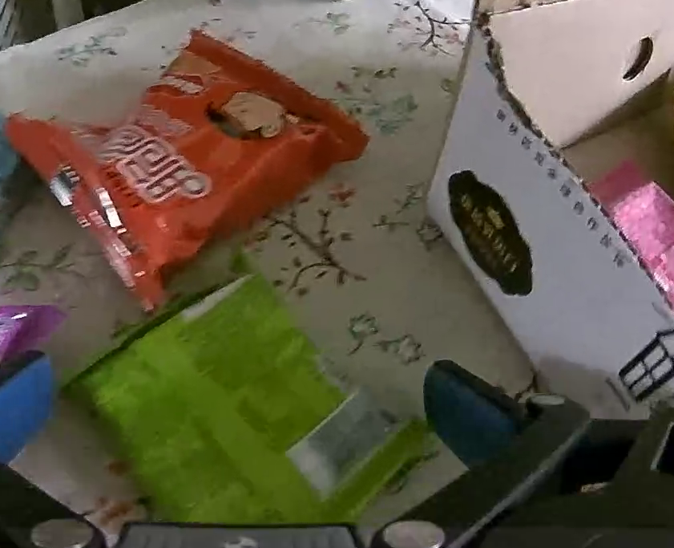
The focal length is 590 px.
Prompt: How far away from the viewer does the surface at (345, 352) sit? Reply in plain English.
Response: The surface at (345, 352) lies at roughly 6.8 inches from the camera.

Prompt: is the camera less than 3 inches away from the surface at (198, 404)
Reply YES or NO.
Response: NO

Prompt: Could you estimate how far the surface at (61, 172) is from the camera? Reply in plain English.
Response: Relative to the camera, the surface at (61, 172) sits at a depth of 6.7 inches.

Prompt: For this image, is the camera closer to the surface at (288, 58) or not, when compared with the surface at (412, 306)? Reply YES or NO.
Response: NO

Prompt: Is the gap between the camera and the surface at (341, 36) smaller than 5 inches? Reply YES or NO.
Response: NO

